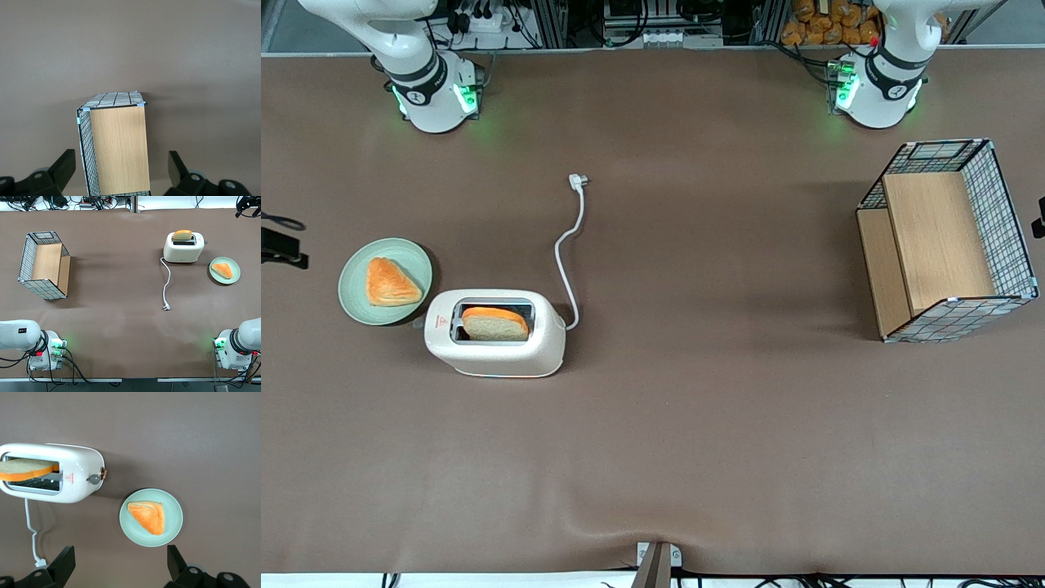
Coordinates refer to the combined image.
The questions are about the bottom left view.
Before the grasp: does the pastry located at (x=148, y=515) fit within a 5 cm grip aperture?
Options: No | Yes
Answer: No
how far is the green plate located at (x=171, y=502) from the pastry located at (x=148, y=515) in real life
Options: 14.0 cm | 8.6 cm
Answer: 8.6 cm
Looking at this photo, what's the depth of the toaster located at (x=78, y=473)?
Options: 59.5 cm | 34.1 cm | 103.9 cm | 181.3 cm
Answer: 34.1 cm
